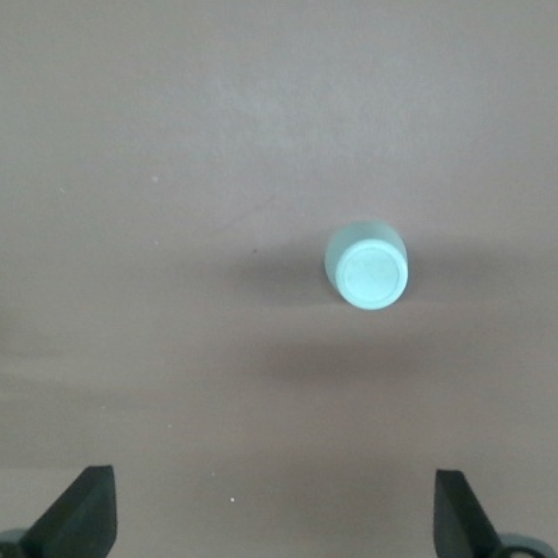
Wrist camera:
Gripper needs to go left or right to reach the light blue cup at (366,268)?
right
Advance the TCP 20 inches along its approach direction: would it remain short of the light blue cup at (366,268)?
nope
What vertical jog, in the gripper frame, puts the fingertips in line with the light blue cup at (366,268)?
up 1.7 inches
